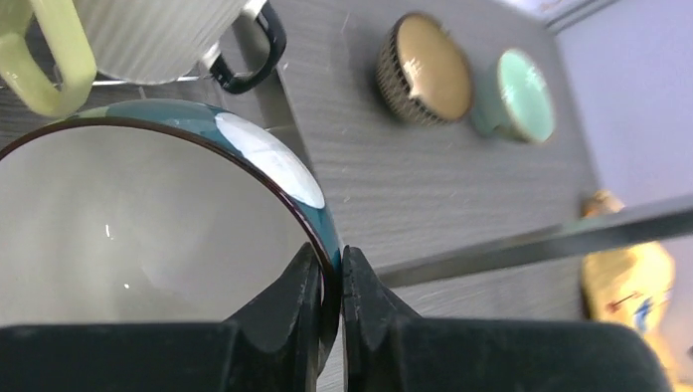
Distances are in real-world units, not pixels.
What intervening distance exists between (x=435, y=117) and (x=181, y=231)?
0.282 m

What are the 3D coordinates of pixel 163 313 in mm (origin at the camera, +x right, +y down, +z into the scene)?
(-73, 47, 168)

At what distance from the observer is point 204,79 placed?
0.999 feet

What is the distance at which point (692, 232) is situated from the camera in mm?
145

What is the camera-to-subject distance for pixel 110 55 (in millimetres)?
200

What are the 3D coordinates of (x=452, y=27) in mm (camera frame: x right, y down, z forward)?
(139, -221, 562)

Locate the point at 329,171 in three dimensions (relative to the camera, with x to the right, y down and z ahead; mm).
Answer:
(-15, -21, 362)

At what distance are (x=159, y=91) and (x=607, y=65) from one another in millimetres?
783

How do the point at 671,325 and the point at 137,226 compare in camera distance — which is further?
the point at 671,325

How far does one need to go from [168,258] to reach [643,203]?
31.72 inches

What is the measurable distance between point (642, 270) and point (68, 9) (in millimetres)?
705

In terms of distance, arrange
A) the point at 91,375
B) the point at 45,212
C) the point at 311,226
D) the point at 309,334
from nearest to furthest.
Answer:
the point at 91,375 < the point at 309,334 < the point at 311,226 < the point at 45,212

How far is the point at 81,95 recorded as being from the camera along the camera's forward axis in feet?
0.570

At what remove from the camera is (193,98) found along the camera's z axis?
0.297 m

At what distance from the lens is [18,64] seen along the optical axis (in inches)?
6.80

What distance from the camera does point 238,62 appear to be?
1.074 ft

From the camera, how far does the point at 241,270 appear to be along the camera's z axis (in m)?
0.166

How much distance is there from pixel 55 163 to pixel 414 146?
1.153 feet

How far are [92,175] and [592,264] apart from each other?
2.098 feet

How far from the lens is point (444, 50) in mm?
435

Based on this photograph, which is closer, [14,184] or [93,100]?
[14,184]

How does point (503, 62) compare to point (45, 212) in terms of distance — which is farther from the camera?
point (503, 62)

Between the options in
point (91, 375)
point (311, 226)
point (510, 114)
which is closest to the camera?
point (91, 375)
